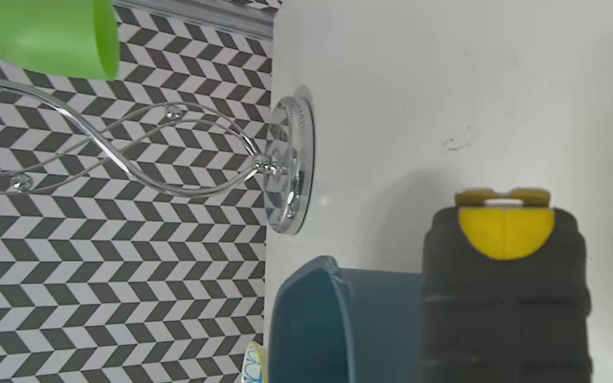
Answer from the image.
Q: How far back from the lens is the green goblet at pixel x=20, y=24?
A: 48.4 centimeters
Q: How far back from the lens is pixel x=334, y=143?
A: 42.7 centimeters
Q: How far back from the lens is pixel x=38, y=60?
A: 49.7 centimeters
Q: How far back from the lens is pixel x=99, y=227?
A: 69.4 centimeters
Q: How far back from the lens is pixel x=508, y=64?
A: 20.1 centimeters
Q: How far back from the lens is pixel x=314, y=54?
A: 49.8 centimeters
